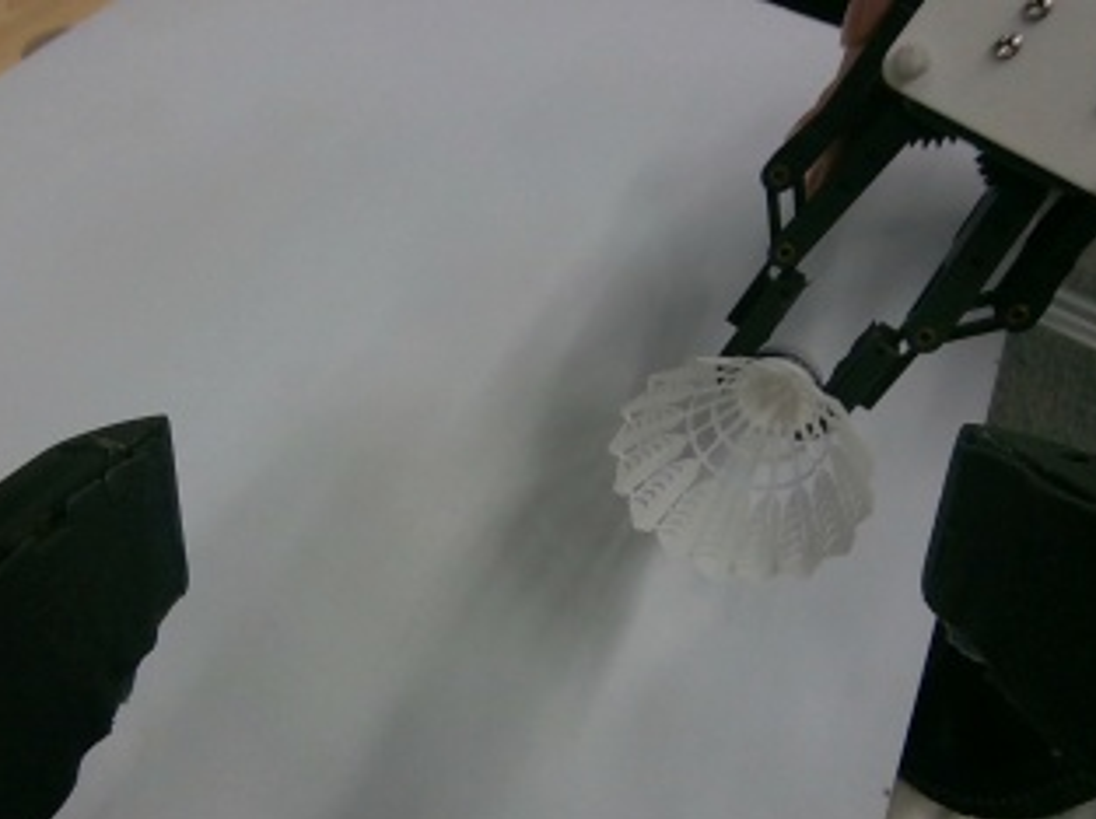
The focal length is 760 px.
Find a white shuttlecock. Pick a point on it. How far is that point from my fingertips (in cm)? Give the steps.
Where the fingertips would meet: at (551, 434), depth ≈ 11.2 cm
White shuttlecock: at (744, 460), depth ≈ 23.2 cm
Forward = object depth − fingertip depth = 23.2 − 11.2 = 12.0 cm
Right of the fingertips ≈ 7.0 cm
Down from the fingertips ≈ 1.0 cm
Distance = √(forward² + right² + down²) = √(12.0² + 7.0² + 1.0²) = 13.9 cm
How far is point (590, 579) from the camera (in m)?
0.28
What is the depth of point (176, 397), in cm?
30.2
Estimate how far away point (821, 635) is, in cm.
27.3
